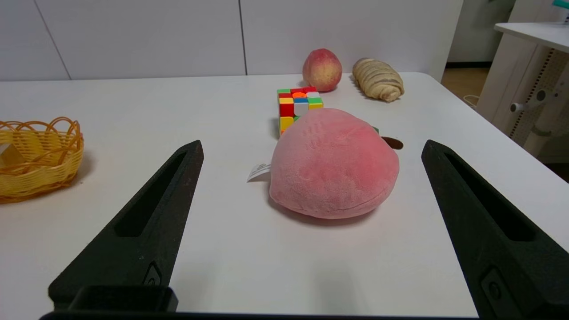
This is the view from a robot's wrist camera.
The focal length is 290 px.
the pink plush toy width estimate - 113 mm.
camera-to-pink plush toy distance - 235 mm.
